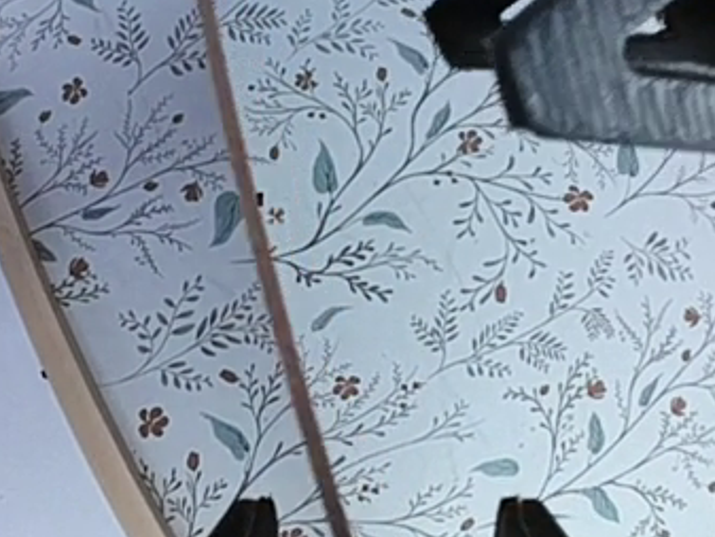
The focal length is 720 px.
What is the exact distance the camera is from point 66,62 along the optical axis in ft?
1.347

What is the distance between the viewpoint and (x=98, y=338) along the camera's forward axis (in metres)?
0.376

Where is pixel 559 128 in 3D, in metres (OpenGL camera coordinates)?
(0.025, 0.017, -0.088)

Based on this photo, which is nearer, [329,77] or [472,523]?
[472,523]

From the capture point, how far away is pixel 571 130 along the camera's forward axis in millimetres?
87

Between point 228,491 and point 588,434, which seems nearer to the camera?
point 228,491

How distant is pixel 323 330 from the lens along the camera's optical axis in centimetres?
39.2

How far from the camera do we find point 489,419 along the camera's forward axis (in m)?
0.390

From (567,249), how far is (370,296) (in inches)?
4.81

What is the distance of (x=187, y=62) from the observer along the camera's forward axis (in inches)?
16.54

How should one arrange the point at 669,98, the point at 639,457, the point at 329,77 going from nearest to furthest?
the point at 669,98 → the point at 639,457 → the point at 329,77

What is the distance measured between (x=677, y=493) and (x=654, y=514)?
0.065ft

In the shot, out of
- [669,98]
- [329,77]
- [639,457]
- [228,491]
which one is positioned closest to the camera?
[669,98]

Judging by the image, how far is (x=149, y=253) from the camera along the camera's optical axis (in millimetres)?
390

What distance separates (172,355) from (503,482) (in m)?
0.191

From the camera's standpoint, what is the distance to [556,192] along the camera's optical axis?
0.427m

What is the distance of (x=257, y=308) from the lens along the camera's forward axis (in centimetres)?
39.0

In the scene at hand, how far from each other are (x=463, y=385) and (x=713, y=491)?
0.173 meters

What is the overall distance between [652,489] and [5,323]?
14.87 inches

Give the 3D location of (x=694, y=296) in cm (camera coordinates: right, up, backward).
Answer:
(21.1, -2.2, -42.1)

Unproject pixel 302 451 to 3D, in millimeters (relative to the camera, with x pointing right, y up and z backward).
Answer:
(-29, -97, -375)

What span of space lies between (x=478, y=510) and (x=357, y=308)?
0.129 metres
